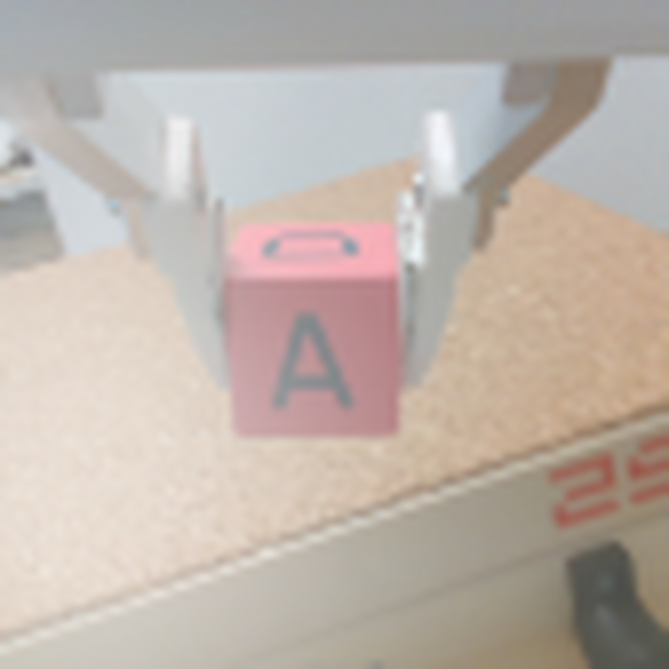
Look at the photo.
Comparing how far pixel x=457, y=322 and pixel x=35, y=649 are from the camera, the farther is pixel x=457, y=322.
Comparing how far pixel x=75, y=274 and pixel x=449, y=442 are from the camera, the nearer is pixel x=449, y=442.
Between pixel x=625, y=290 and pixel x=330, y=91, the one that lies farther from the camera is pixel x=330, y=91.
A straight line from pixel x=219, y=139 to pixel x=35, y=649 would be 708 millimeters long.
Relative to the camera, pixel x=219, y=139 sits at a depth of 895 millimeters.
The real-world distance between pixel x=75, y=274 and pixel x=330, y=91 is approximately 427 millimeters.
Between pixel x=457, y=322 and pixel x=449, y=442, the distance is 91 millimeters.
